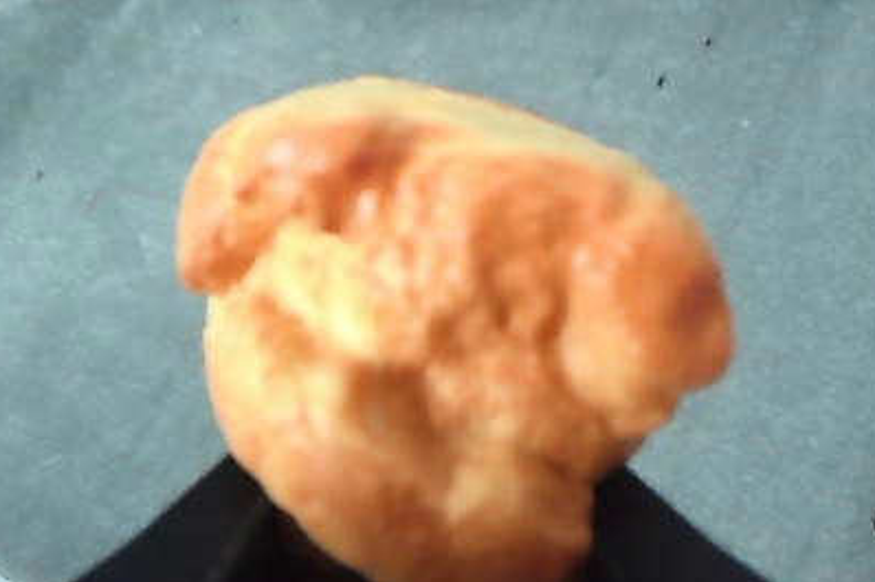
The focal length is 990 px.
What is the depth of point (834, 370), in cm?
29.5
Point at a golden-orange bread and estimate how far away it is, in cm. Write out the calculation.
Position in the image: (442, 323)
Edge pixels: (195, 162), (625, 460)
Apparent size = sqrt((625 - 195)**2 + (460 - 162)**2) = 523 px
Real size ~ 4.6 cm
Depth = focal length * real size / apparent size = 990 * 4.6 / 523 = 8.7 cm
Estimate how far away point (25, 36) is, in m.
0.551
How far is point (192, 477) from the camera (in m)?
0.374
